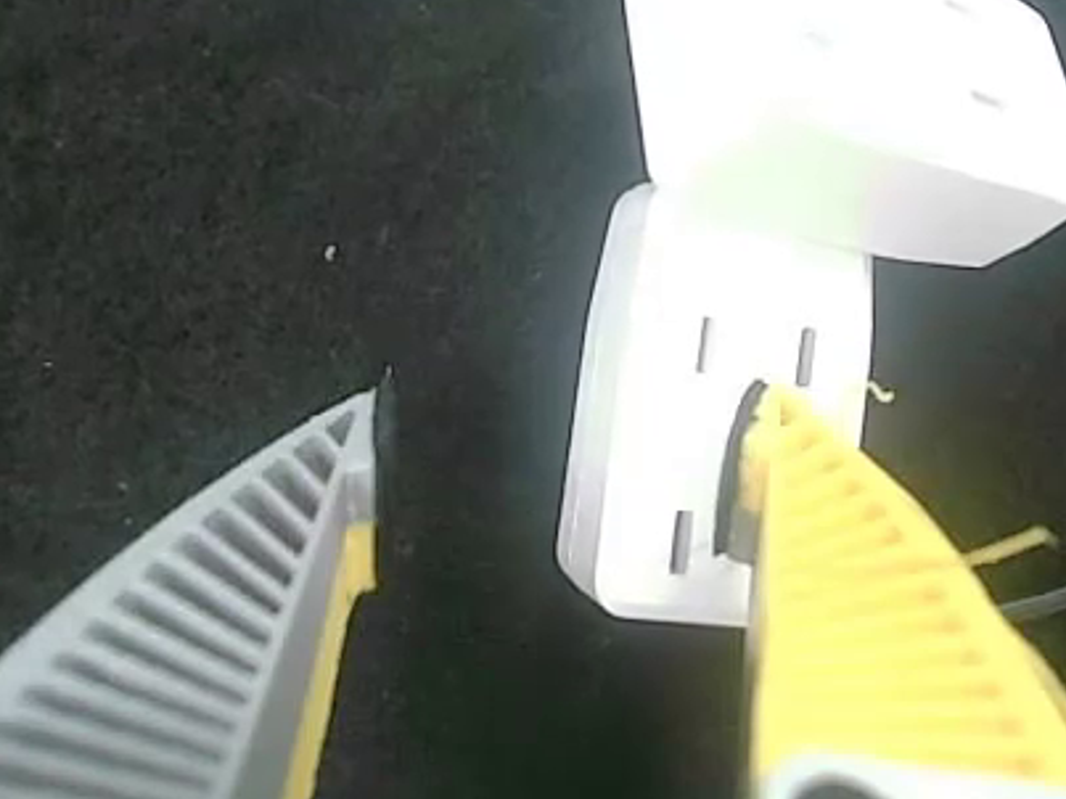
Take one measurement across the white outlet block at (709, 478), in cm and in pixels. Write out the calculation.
Real span ≈ 4.3 cm
Endpoints: (689, 621), (745, 233)
Apparent span = √((745 - 689)² + (621 - 233)²) = 392 px
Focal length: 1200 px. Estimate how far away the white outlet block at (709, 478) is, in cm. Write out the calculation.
Depth = focal length × real span / apparent span = 1200 × 4.3 / 392 = 13.2 cm
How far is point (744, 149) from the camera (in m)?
0.119
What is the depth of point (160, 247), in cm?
14.3
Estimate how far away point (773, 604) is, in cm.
10.3
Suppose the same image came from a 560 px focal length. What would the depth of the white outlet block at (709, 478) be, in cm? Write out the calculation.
Depth = focal length × real span / apparent span = 560 × 4.3 / 392 = 6.1 cm
